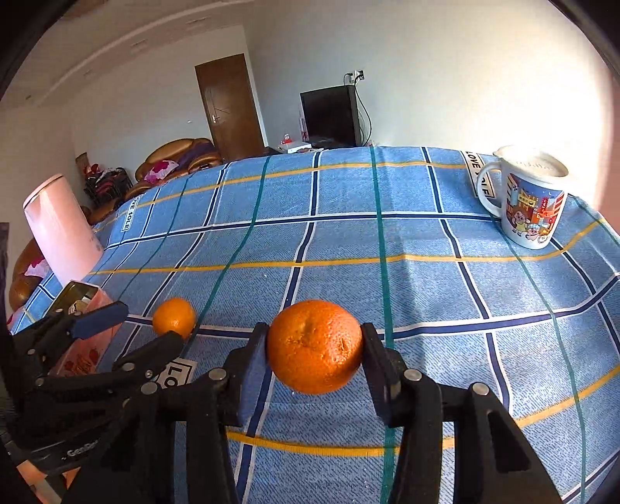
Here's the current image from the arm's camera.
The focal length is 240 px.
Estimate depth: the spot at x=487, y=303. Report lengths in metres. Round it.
The camera is 0.15m from the spot at x=487, y=303.
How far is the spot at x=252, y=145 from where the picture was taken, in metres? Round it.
About 3.89m.
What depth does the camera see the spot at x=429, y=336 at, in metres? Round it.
About 0.14m.
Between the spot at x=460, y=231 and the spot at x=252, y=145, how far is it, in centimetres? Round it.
I get 446cm.
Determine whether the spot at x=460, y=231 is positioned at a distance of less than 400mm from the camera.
yes
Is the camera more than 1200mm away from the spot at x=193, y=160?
yes
